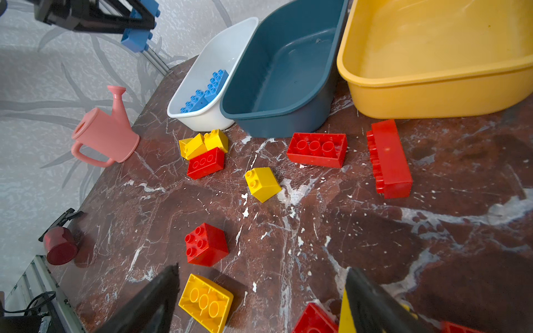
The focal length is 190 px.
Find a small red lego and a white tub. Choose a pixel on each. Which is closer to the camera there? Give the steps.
Small red lego: pixel (206, 239), depth ≈ 21.6 cm
White tub: pixel (221, 54), depth ≈ 47.3 cm
Depths: 21.6 < 47.3
Answer: small red lego
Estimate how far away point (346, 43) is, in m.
0.214
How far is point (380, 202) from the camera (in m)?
0.182
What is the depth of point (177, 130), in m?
0.471
